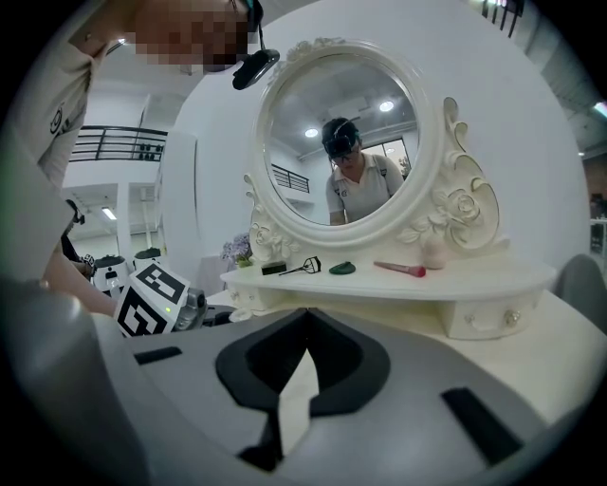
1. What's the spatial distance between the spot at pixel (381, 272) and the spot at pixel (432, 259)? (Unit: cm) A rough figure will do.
10 centimetres.
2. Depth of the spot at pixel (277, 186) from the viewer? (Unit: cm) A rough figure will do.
43 centimetres.
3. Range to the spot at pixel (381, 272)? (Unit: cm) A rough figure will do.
24 centimetres.
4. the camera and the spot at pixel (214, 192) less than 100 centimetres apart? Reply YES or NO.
YES.
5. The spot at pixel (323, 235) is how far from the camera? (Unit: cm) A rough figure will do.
32 centimetres.
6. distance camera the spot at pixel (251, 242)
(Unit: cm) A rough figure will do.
48 centimetres.
